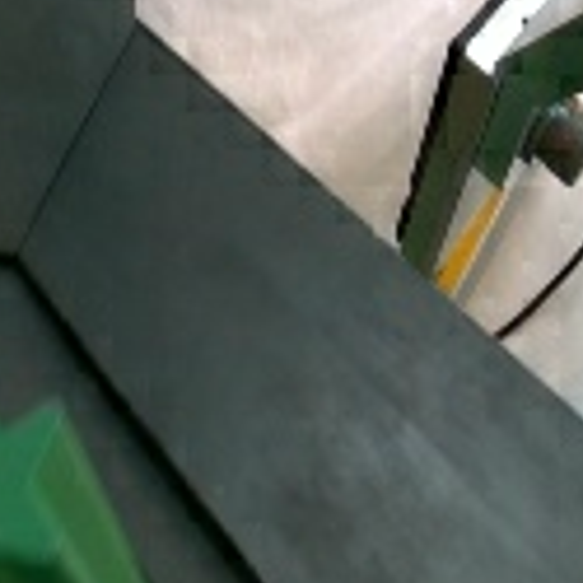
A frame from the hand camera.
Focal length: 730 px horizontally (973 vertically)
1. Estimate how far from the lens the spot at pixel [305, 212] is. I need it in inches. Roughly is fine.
In this image, the depth of the spot at pixel [305, 212] is roughly 21 inches.
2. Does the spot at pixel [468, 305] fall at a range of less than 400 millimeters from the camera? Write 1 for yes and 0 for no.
0
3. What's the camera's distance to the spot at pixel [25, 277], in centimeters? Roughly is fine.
The spot at pixel [25, 277] sits 50 centimeters from the camera.
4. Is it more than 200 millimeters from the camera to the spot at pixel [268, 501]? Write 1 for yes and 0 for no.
1
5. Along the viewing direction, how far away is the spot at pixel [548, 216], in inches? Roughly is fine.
The spot at pixel [548, 216] has a depth from the camera of 23 inches.
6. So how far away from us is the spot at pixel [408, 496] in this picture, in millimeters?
From where the picture was taken, the spot at pixel [408, 496] is about 434 millimeters away.
